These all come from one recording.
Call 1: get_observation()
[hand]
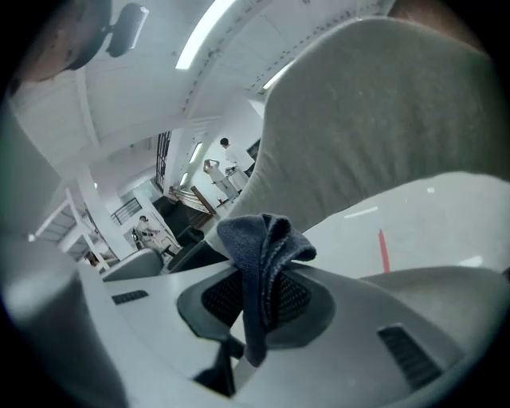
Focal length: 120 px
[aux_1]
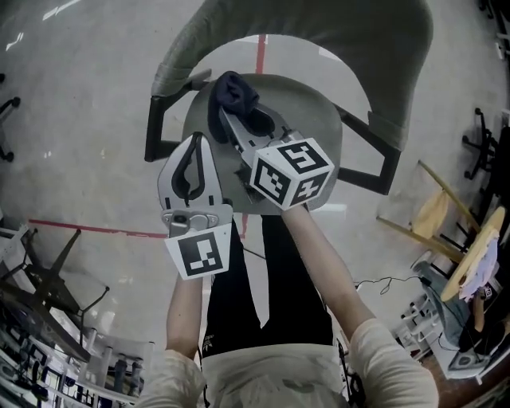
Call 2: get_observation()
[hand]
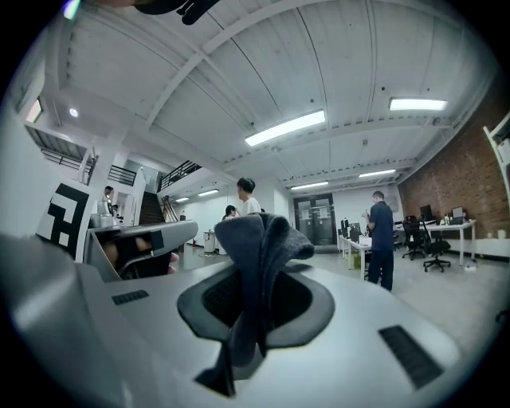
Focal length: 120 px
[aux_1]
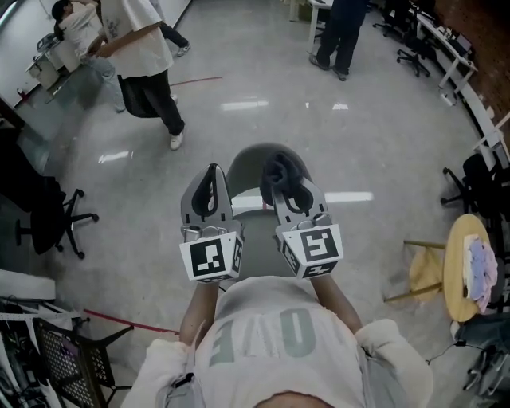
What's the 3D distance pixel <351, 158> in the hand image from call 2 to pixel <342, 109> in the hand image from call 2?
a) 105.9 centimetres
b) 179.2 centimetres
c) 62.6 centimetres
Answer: b
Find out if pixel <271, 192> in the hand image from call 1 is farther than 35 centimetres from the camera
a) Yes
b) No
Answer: b
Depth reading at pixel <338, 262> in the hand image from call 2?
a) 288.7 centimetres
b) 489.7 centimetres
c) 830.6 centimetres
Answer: a
